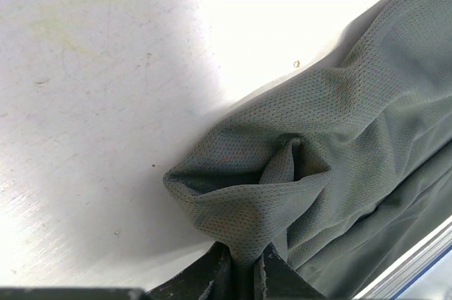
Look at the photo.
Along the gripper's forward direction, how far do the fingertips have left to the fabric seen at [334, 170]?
Only counting the approach direction, the fabric seen at [334, 170] is forward of the fingertip plane by 2.1 cm.
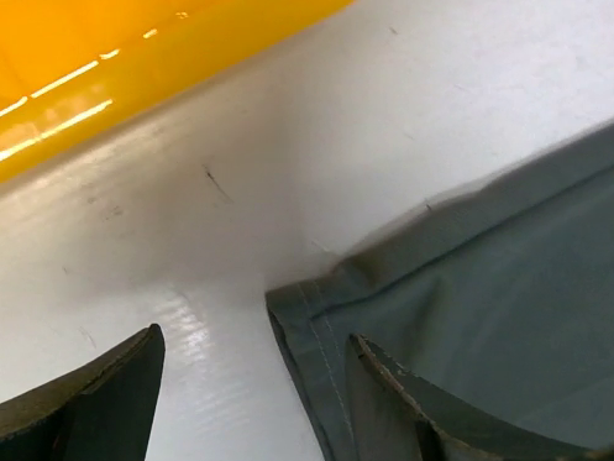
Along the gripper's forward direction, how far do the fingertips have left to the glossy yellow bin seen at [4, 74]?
Only counting the approach direction, the glossy yellow bin seen at [4, 74] is forward of the fingertip plane by 6.3 cm.
